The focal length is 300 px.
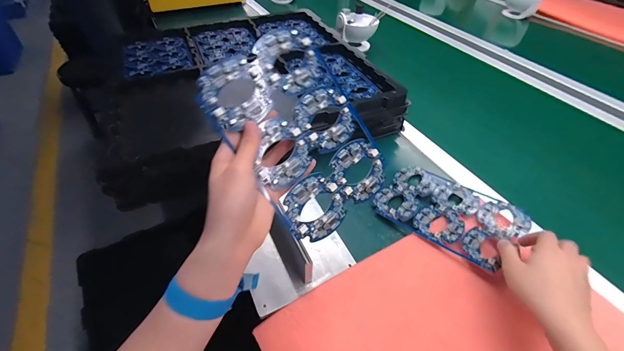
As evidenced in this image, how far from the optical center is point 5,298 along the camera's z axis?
130.9cm

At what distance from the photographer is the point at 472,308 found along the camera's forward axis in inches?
14.49

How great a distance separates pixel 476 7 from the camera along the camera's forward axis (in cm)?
135.8

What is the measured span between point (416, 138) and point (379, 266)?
1.047ft

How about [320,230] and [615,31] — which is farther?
[615,31]

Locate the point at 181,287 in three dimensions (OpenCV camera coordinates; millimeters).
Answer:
(-109, 94, 252)

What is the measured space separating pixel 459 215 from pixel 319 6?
1.32 meters

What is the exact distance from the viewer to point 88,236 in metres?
1.15

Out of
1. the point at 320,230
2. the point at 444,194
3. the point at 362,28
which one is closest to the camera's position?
the point at 320,230

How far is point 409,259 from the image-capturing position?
16.04 inches

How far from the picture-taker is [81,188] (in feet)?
4.09

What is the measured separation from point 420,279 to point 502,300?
0.309ft

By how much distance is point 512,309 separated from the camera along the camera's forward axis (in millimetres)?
351

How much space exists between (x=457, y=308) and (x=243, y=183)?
12.25 inches

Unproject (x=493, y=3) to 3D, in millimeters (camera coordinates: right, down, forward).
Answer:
(757, -715, 1247)

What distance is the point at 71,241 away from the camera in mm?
1156

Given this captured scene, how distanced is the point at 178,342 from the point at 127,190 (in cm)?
25.1

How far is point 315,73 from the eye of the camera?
0.32m

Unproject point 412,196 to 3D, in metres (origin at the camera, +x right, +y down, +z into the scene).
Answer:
(0.162, 0.033, 0.483)

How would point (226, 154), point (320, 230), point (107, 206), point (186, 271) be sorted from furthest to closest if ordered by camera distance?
point (107, 206) > point (320, 230) > point (226, 154) > point (186, 271)

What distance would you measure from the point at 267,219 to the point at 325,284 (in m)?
0.15

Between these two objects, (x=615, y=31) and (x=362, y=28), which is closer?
(x=362, y=28)

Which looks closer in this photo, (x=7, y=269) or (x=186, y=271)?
(x=186, y=271)
